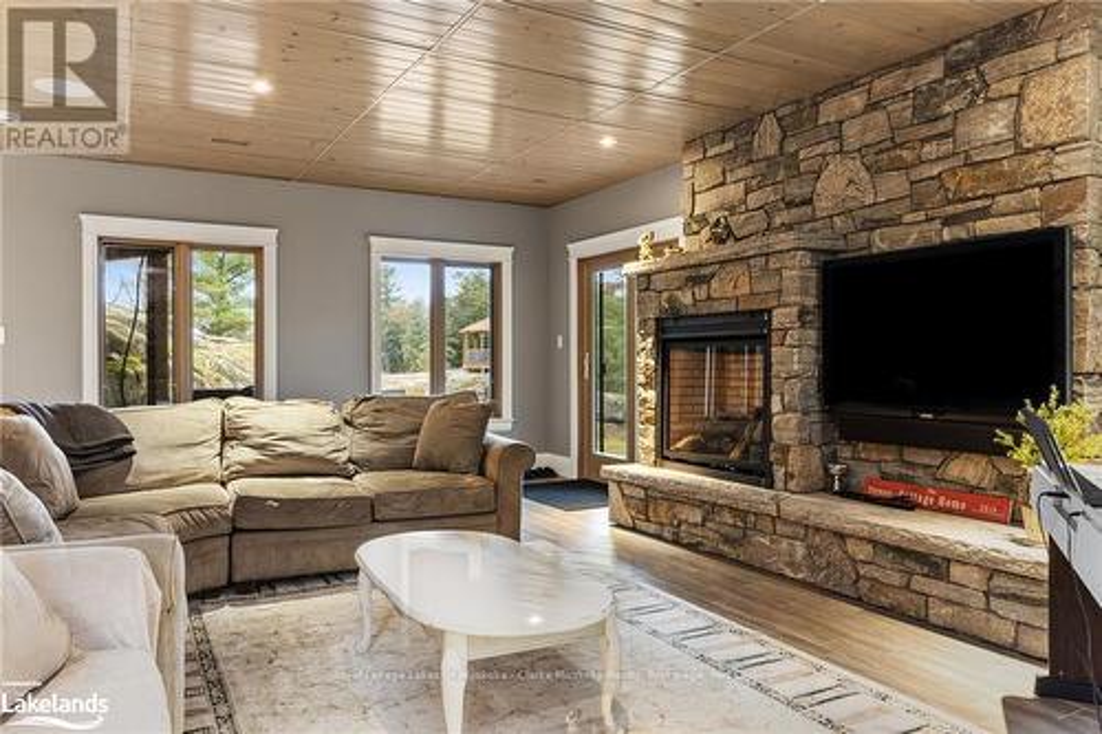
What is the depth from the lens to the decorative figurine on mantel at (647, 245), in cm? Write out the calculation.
Edges: (647, 231), (645, 261)
Real span parallel to the image plane ≈ 20.9 cm
Span in pixels = √((647 − 645)² + (261 − 231)²) = 30 px
Focal length ≈ 770 px
Depth = focal length × real span ÷ span in pixels = 770 × 20.9 ÷ 30 = 536.4 cm
